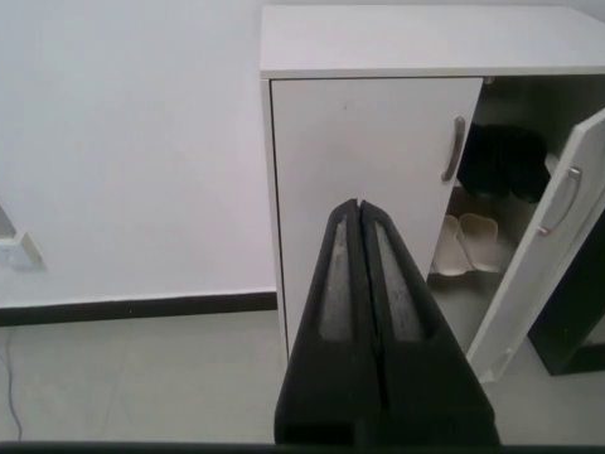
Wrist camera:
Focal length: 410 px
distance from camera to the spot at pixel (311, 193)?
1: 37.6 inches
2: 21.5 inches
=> 2
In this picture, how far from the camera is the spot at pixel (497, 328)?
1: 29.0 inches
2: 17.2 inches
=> 1
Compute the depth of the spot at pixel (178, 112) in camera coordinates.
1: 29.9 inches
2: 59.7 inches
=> 1
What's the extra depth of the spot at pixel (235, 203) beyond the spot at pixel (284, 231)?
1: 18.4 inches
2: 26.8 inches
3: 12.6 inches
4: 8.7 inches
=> 3
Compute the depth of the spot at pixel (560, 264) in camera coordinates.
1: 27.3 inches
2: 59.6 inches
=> 1
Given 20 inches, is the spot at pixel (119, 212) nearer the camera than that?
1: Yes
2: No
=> 2
